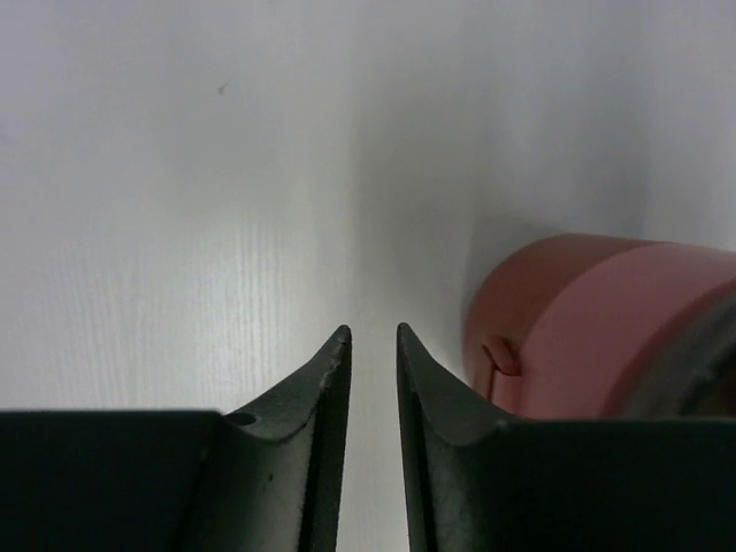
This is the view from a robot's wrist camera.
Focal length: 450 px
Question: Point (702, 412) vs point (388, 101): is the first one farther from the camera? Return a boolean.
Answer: False

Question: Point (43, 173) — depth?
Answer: 258 mm

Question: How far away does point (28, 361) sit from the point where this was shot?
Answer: 275 mm

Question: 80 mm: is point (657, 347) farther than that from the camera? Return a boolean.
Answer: True

